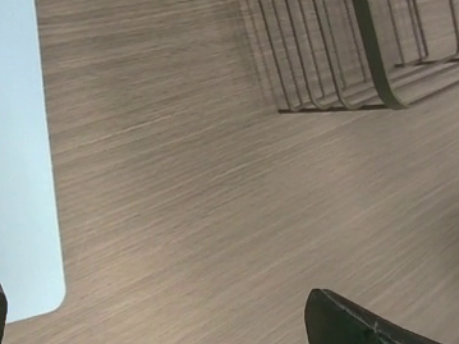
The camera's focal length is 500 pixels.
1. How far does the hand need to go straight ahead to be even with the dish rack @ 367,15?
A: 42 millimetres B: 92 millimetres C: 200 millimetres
C
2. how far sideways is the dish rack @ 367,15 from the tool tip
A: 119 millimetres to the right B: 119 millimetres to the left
A
